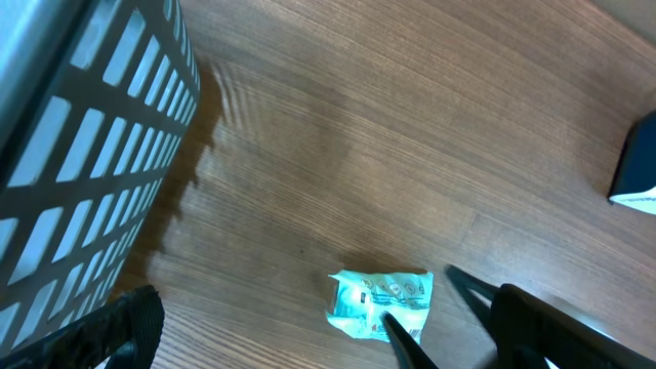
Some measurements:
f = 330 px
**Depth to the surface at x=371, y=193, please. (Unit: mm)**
about 350 mm

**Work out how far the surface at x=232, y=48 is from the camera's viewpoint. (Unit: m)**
about 0.322 m

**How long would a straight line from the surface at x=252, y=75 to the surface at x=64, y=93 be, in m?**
about 0.253 m

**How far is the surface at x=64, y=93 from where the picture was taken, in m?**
about 0.087 m

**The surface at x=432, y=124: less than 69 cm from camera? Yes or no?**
yes

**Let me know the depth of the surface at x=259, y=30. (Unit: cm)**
about 32.6 cm

